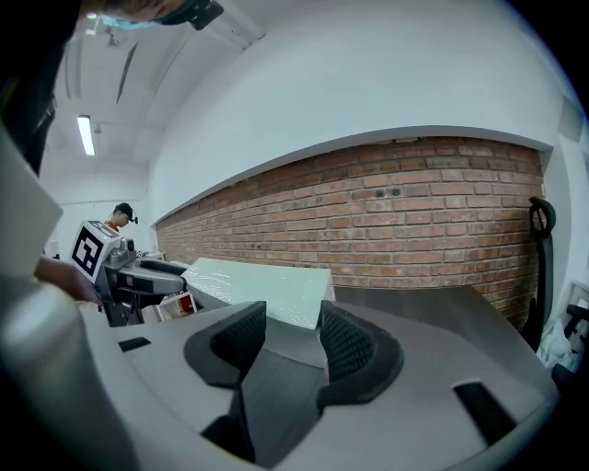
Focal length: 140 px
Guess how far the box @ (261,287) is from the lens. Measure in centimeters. Close to 12.8 cm.
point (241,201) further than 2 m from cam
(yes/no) No
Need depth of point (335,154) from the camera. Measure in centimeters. Its depth is about 61.5 cm.
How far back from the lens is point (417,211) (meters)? Depth: 0.474 m.
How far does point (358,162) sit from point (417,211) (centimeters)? 34.1 cm or so.
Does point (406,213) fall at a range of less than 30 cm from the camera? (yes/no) No
